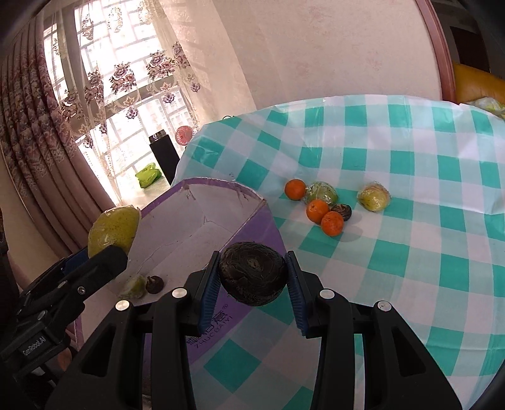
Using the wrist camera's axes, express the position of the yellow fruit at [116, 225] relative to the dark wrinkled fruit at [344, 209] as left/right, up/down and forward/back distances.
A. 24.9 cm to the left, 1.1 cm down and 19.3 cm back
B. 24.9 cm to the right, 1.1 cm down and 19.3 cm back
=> A
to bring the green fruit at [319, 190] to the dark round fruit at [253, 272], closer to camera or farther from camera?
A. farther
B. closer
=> B
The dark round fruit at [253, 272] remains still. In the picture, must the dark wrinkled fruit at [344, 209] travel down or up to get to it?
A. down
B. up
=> A
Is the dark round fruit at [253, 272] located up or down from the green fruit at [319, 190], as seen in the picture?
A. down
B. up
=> A
